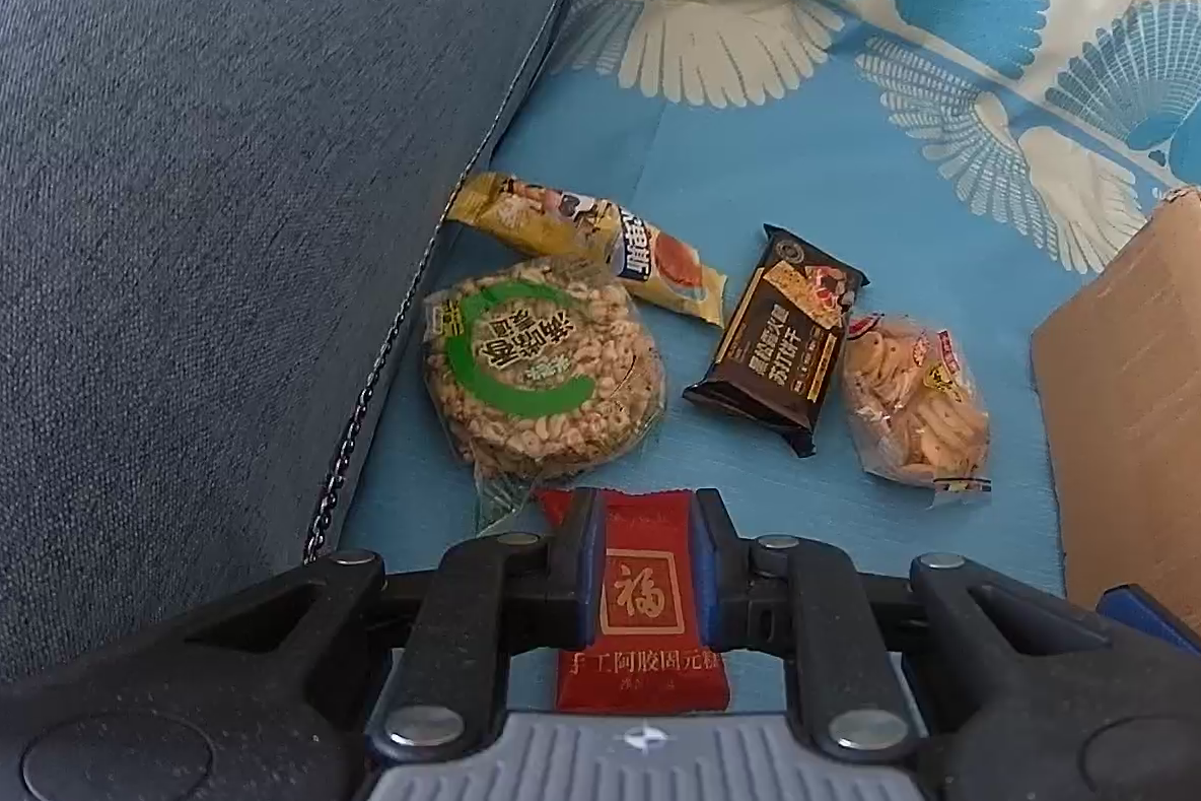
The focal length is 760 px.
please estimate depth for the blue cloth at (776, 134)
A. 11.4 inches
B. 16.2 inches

B

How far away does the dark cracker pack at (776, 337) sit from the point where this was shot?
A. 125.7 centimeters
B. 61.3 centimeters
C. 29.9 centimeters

C

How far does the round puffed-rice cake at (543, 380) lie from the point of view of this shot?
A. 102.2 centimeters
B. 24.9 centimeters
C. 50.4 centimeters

B

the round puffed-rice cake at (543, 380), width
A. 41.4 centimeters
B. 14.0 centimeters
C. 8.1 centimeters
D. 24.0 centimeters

C

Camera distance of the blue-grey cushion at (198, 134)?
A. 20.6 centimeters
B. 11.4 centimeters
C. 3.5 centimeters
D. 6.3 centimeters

B

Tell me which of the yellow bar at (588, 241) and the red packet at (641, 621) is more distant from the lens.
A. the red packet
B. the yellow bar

B

